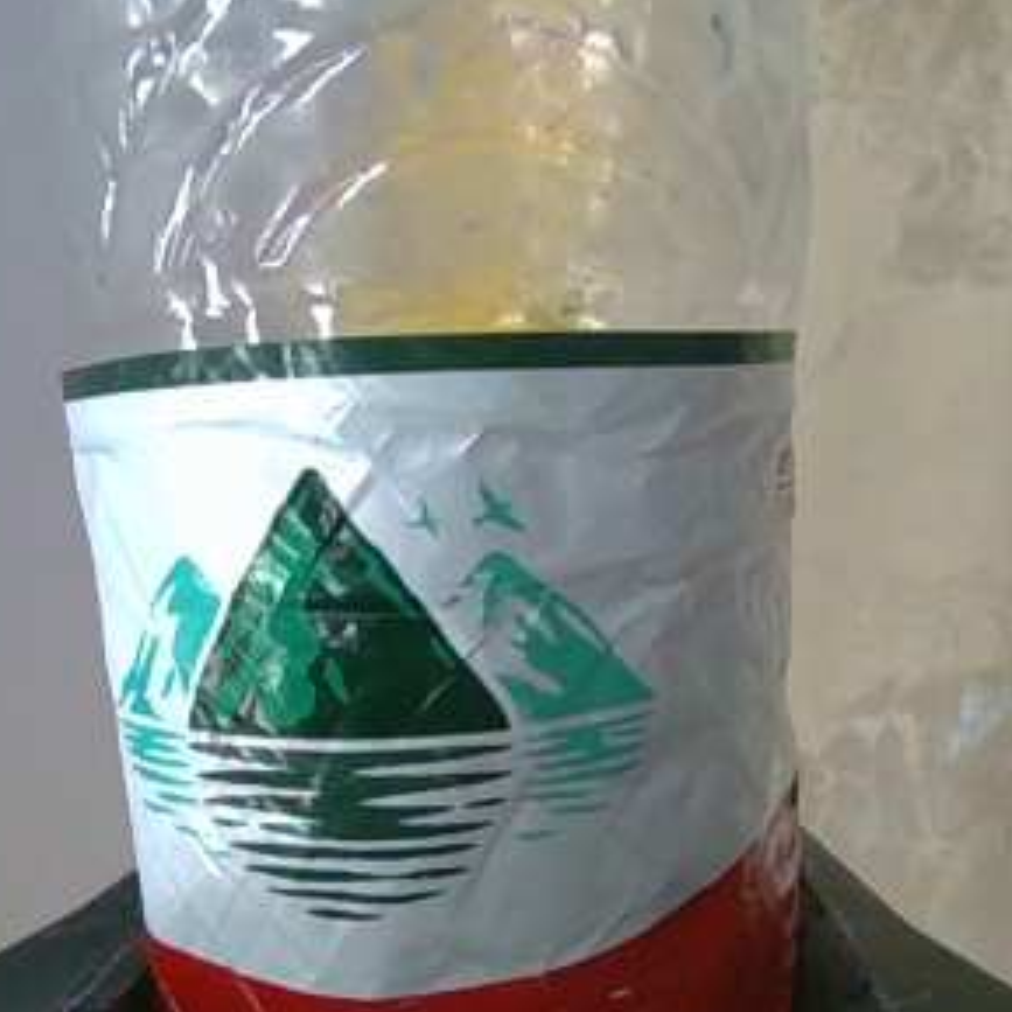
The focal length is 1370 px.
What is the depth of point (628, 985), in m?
0.089
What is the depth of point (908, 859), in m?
0.398
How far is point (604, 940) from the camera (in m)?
0.088
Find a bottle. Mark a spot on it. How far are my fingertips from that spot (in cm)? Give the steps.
Where the fingertips would meet: pixel (513, 838), depth ≈ 14.8 cm
Bottle: pixel (432, 40), depth ≈ 8.0 cm
Forward = object depth − fingertip depth = 8.0 − 14.8 = -6.8 cm
Right of the fingertips ≈ -0.1 cm
Down from the fingertips ≈ -5.8 cm
Total distance = √(forward² + right² + down²) = √((-6.8)² + (-0.1)² + (-5.8)²) = 8.9 cm
